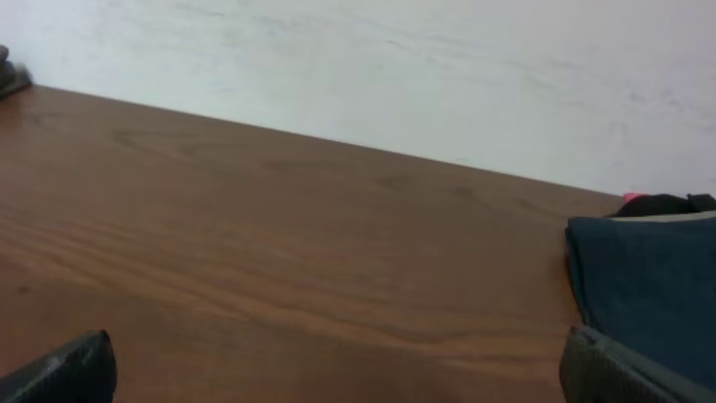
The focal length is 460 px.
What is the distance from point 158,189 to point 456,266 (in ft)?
0.97

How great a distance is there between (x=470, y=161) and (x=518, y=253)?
18.6 cm

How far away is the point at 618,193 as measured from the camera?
606 mm

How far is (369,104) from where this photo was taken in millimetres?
582

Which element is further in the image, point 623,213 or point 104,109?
point 104,109

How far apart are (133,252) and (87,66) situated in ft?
1.25

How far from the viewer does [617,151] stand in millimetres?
577

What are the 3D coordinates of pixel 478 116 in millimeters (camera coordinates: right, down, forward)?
(150, -106, 574)

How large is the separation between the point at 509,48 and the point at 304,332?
0.40 m

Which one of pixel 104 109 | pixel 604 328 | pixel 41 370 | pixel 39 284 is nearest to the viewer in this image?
pixel 41 370

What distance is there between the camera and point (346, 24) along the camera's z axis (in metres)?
0.54

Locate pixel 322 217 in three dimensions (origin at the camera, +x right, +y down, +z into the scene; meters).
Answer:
(-0.035, 0.016, 0.446)

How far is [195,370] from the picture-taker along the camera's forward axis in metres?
0.28

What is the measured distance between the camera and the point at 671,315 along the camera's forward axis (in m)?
0.36

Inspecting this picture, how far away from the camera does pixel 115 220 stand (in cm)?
38.9

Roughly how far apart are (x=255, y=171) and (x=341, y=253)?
0.16 metres

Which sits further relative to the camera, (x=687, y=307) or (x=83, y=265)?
(x=687, y=307)

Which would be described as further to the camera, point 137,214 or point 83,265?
point 137,214

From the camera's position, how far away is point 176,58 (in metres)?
0.58

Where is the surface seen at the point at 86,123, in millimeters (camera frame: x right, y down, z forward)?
(-332, -95, 534)

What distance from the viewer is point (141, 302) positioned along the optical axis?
0.32 m

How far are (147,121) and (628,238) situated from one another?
1.828ft

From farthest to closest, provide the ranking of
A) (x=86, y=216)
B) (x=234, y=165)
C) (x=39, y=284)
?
(x=234, y=165)
(x=86, y=216)
(x=39, y=284)
